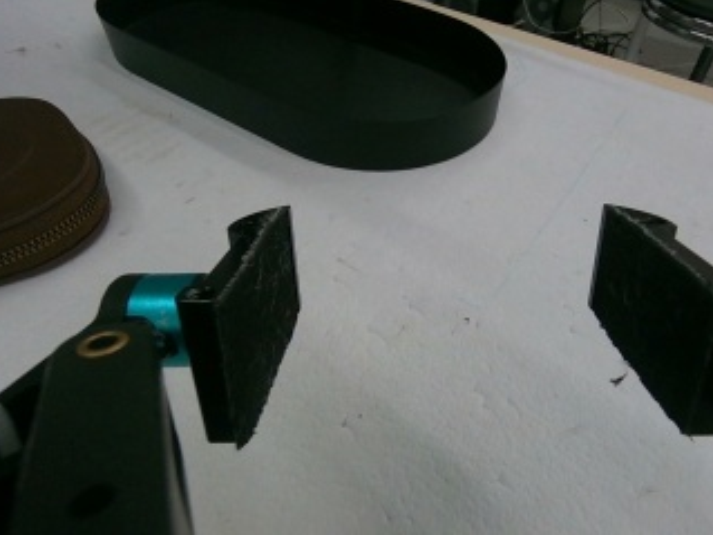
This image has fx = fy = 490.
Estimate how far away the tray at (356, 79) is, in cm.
30.5
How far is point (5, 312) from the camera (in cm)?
18.5
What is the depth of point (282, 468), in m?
0.15
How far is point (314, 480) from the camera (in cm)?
14.8
